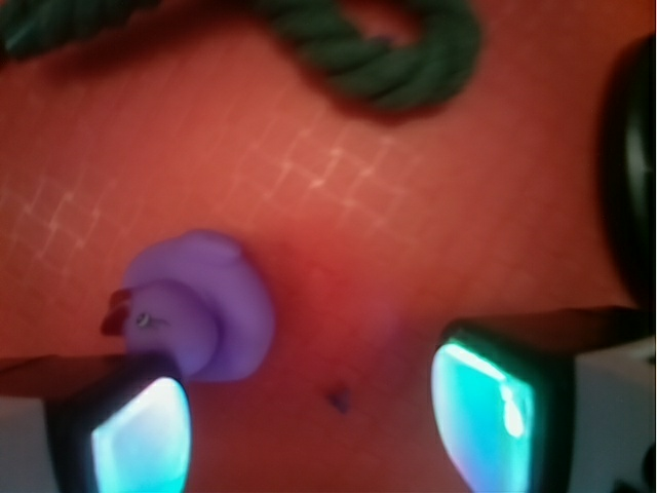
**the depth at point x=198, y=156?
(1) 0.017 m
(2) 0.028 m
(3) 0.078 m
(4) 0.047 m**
(3)

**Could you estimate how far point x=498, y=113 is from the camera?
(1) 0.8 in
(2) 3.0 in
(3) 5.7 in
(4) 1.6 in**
(2)

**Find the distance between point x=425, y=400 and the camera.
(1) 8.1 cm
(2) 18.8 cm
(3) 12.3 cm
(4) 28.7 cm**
(1)

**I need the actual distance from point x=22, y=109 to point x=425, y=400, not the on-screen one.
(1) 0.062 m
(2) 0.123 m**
(2)

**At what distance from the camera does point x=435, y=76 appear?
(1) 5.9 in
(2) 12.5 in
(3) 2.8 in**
(3)

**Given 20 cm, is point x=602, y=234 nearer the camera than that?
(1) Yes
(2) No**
(1)

